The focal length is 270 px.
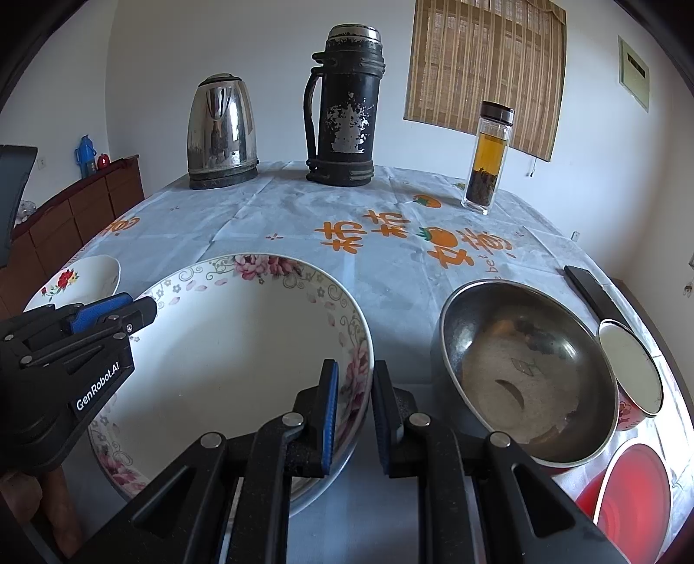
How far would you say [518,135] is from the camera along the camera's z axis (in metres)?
1.333

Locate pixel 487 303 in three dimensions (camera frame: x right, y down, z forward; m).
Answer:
(0.088, 0.003, 0.154)

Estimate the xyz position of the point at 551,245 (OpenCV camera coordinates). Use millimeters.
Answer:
(373, -99, 383)

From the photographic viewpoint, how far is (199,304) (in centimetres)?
17.5

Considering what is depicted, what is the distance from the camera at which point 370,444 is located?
0.432ft

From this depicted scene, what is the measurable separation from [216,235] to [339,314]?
234 mm

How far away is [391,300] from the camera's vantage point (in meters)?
0.227

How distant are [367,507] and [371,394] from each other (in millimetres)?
67

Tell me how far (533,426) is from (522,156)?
2.043 meters

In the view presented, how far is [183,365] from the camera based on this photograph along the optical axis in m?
0.147

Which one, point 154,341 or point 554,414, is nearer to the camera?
point 554,414

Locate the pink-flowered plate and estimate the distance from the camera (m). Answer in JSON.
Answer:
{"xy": [243, 347], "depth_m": 0.158}

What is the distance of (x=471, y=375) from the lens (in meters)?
0.148

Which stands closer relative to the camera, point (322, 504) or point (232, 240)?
point (322, 504)

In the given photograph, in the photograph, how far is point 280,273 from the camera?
18.0 centimetres

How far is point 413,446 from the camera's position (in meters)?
0.067

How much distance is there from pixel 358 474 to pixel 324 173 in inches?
18.79

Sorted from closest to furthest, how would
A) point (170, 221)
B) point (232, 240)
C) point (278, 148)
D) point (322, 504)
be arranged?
point (322, 504) < point (232, 240) < point (170, 221) < point (278, 148)

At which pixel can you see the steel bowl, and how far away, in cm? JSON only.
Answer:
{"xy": [525, 369], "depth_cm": 14.0}
